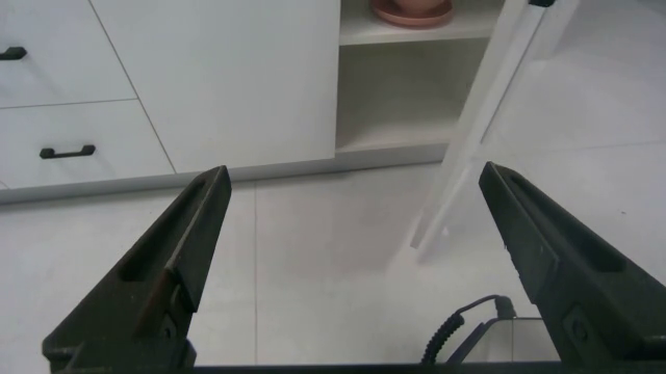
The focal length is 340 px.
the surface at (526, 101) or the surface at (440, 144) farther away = the surface at (526, 101)
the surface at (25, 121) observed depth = 647 mm
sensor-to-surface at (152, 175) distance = 806 mm
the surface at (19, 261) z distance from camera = 782 mm
